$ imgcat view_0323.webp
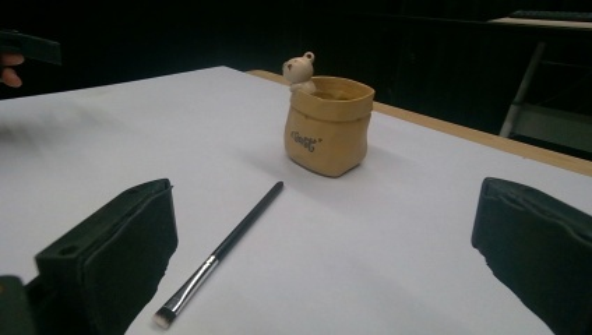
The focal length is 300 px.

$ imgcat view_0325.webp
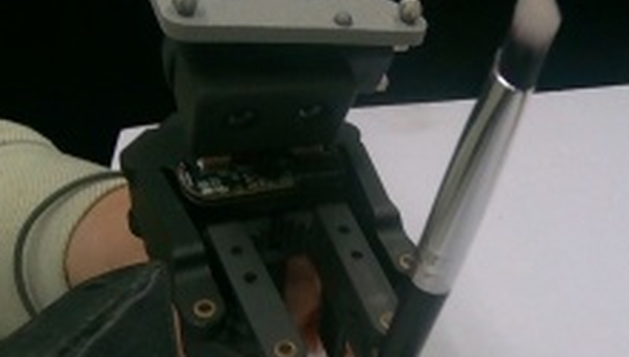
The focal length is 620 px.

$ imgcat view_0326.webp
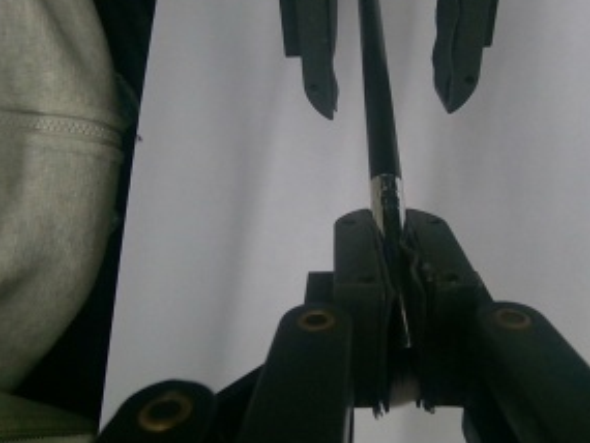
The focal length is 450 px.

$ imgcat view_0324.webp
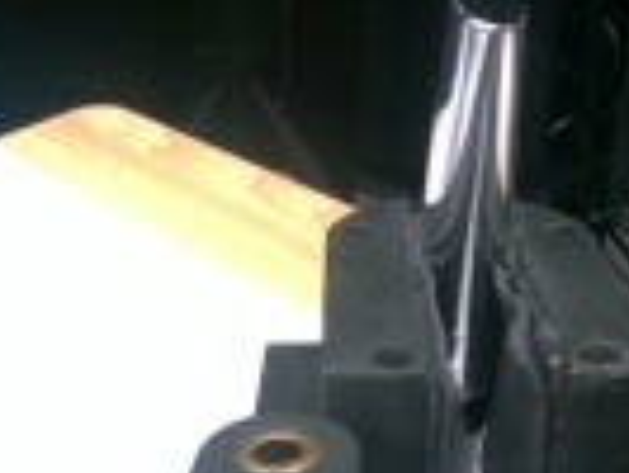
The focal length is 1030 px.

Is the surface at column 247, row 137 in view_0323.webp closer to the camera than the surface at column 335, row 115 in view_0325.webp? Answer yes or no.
no
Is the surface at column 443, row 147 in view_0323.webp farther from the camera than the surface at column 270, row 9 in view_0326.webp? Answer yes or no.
yes
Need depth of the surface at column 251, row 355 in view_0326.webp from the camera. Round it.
approximately 0.23m
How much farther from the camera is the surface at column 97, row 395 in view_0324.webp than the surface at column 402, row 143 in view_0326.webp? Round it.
0.15m
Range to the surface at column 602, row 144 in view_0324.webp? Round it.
approximately 1.63m
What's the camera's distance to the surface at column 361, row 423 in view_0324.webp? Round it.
approximately 0.08m
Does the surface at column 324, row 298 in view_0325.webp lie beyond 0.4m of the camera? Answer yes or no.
no
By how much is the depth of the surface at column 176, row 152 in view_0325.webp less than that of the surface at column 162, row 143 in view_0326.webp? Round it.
0.04m
